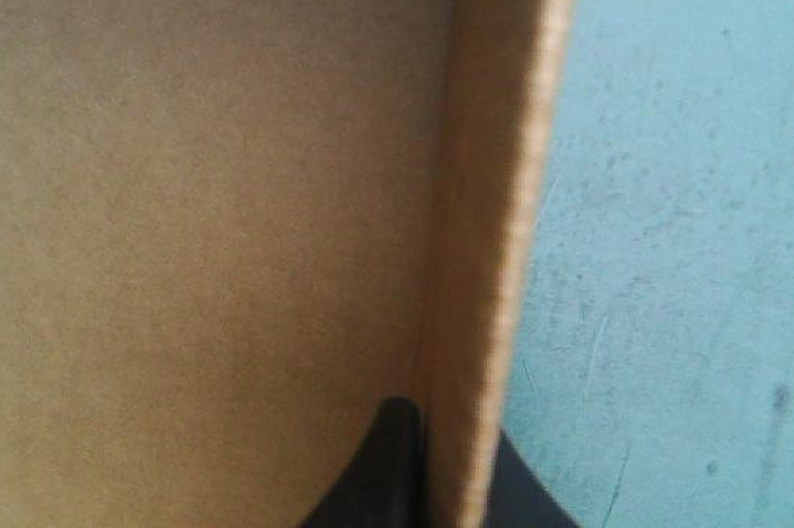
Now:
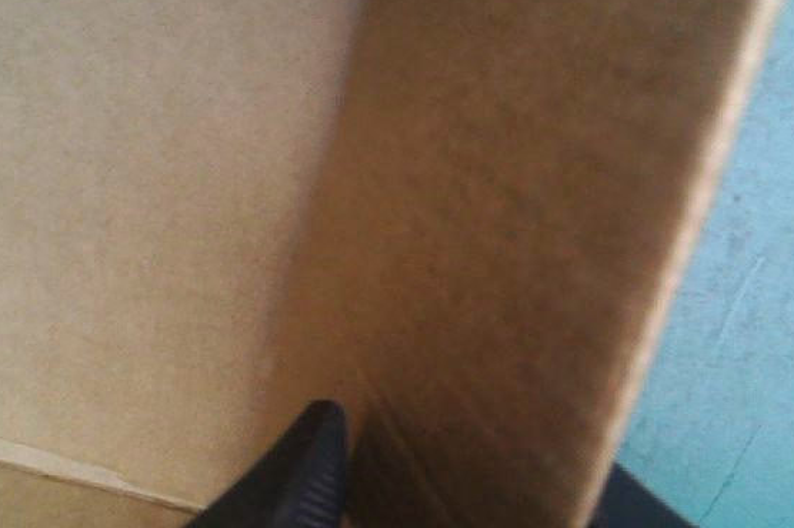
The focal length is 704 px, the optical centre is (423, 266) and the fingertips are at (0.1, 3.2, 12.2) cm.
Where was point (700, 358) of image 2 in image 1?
[576, 396]
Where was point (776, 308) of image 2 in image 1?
[624, 352]
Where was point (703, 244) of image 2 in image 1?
[561, 312]
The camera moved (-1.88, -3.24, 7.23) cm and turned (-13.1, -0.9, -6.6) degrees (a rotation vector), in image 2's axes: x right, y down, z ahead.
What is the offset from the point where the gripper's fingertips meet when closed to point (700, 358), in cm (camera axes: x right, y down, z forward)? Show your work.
Match in image 1: (576, 396)
Lens distortion: small
With the camera's turn undone = (576, 396) rotated by (13.1, 0.9, 6.6) degrees = (578, 251)
Shift in x = 578 − 700 = -122 px
Pixels from centre = 578 − 423 = 155 px
Depth = (focal length × move right − pixels from centre × move ahead) / shift = (704 × (-1.88) − 155 × 7.23) / (-122) = (-1323.52 − 1120.65) / (-122) = -2444.17 / (-122) = 20.0 cm
Right of the camera = (x − centre x) × depth / focal length = (700 − 423) × 20.0 / 704 = 7.9 cm
Down from the camera = (y − centre y) × depth / focal length = (358 − 266) × 20.0 / 704 = 2.6 cm
Offset = (right, down, depth) − fingertips = (7.9, 2.6, 20.0) − (0.1, 3.2, 12.2) = (7.8, -0.6, 7.8) cm
Between the fingers? no
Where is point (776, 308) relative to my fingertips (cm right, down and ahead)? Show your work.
Match in image 1: (624, 352)
Lens distortion: small
With the camera's turn undone = (624, 352) rotated by (13.1, 0.9, 6.6) degrees = (633, 214)
Shift in x = 633 − 776 = -143 px
Pixels from centre = 633 − 423 = 210 px
Depth = (focal length × move right − pixels from centre × move ahead) / shift = (704 × (-1.88) − 210 × 7.23) / (-143) = (-1323.52 − 1518.3) / (-143) = -2841.82 / (-143) = 19.9 cm
Right of the camera = (x − centre x) × depth / focal length = (776 − 423) × 19.9 / 704 = 10.0 cm
Down from the camera = (y − centre y) × depth / focal length = (308 − 266) × 19.9 / 704 = 1.2 cm
Offset = (right, down, depth) − fingertips = (10.0, 1.2, 19.9) − (0.1, 3.2, 12.2) = (9.9, -2.0, 7.7) cm
Between the fingers? no
